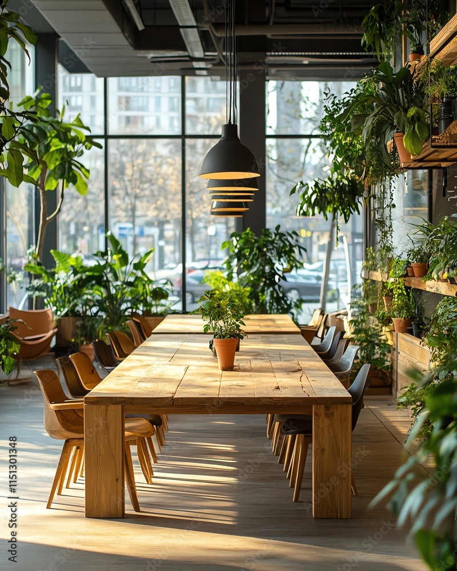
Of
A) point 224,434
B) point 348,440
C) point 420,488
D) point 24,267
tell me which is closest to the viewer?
point 420,488

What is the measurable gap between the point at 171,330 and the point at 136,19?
3.73 m

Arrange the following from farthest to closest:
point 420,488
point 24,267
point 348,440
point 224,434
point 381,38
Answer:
point 24,267, point 381,38, point 224,434, point 348,440, point 420,488

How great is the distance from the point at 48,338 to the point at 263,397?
524 cm

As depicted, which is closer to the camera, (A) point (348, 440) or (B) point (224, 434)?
(A) point (348, 440)

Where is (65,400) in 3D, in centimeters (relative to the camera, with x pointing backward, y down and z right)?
(-392, 69, -98)

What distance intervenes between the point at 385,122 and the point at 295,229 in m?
4.95

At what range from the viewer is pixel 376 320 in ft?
26.0

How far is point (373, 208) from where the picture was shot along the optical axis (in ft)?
28.3

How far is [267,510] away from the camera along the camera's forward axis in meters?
3.74

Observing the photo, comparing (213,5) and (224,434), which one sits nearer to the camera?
(224,434)

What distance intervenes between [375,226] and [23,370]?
5042mm

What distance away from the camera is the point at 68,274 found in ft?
30.1

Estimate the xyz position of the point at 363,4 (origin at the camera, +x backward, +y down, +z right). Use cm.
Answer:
(-884, -379, 182)

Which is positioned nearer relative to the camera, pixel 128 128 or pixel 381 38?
pixel 381 38

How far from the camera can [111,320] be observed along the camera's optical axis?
897 centimetres

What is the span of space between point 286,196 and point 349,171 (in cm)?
200

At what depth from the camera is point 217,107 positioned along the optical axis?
33.4 ft

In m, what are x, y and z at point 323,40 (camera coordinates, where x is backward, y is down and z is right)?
(-8.96, -3.34, 1.29)

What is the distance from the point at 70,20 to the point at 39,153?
2.13 m

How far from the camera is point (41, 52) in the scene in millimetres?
9820

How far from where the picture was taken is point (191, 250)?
1027 cm

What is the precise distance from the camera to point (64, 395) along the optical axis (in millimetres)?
3982
